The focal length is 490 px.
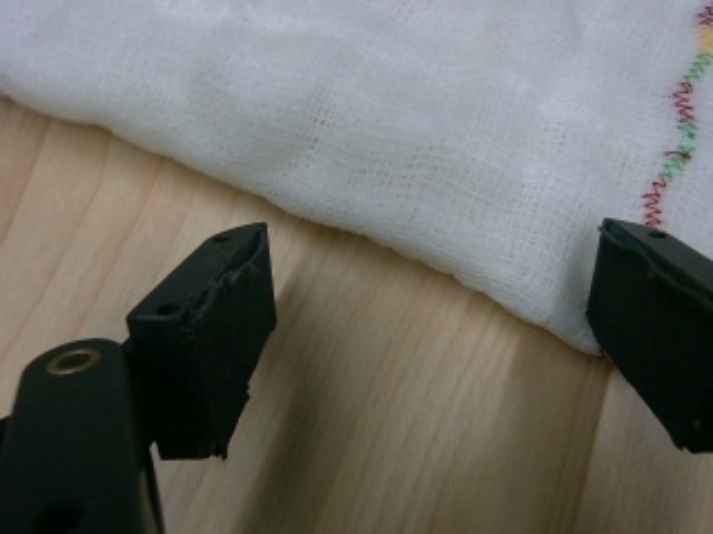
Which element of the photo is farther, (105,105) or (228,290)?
(105,105)

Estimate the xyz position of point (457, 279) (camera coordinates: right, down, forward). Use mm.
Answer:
(23, 3, 109)

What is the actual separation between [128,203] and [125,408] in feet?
0.23

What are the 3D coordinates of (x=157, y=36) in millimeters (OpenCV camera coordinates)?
(-52, -60, 131)

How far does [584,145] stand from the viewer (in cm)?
11.8

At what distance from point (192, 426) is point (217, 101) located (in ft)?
0.27

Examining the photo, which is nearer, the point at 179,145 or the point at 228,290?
the point at 228,290

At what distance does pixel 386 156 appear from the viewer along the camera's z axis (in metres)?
0.12

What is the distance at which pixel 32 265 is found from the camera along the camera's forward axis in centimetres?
11.3

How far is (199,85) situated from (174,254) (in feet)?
0.14

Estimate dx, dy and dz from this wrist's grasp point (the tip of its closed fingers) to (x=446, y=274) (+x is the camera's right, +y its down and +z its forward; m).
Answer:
(0.006, 0.006, 0.002)

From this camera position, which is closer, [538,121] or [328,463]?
[328,463]

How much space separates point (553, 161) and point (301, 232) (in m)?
0.07

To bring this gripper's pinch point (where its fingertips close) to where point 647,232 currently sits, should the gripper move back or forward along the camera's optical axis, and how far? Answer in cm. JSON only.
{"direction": "back", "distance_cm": 2.5}

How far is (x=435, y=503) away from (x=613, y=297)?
5.2cm

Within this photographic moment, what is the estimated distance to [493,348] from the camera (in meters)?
0.10

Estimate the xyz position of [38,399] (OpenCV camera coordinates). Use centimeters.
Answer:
(-3.8, 1.6, 6.2)

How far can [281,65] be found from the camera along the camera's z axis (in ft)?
0.42

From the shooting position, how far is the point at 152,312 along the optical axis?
69 millimetres

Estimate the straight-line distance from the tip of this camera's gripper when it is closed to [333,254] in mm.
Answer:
21

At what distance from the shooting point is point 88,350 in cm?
7.0

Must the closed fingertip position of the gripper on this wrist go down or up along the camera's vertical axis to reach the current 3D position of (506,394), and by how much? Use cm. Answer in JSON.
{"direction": "down", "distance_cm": 3.1}

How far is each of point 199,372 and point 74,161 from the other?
80 millimetres

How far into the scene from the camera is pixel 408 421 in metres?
0.10

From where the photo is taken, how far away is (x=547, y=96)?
0.12 m
